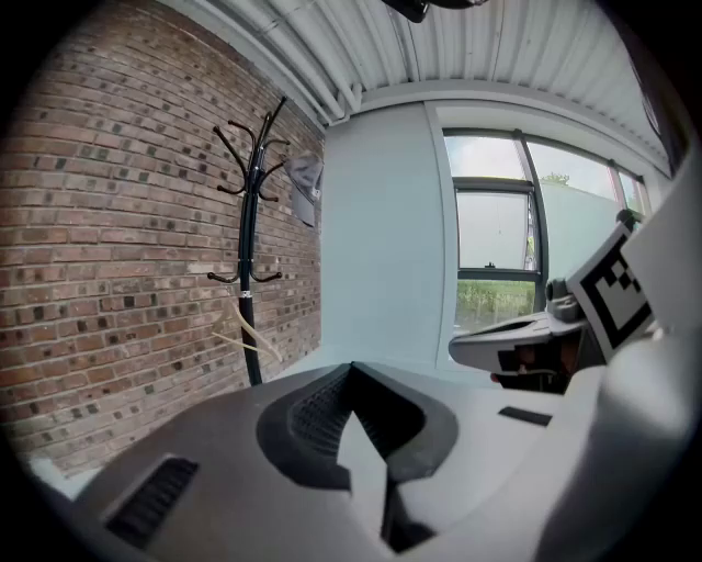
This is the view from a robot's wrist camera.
Which is further into the scene, the point at <250, 187> or the point at <274, 341>? Format: JSON -> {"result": "point at <274, 341>"}
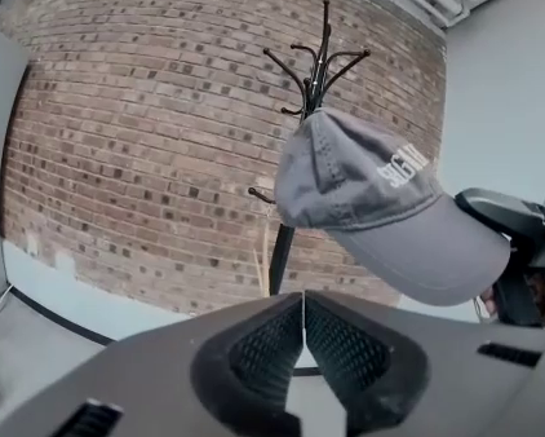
Which is further into the scene, the cap at <375, 201> or the stand at <310, 84>? Format: JSON -> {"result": "stand"}
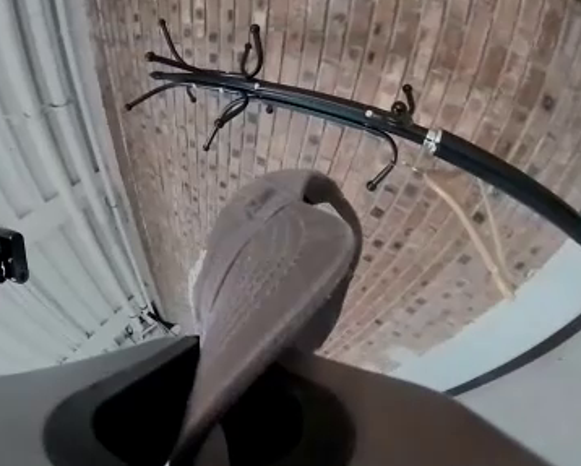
Which is further into the scene, the point at <36, 177> or the point at <320, 12>? Format: JSON -> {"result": "point at <36, 177>"}
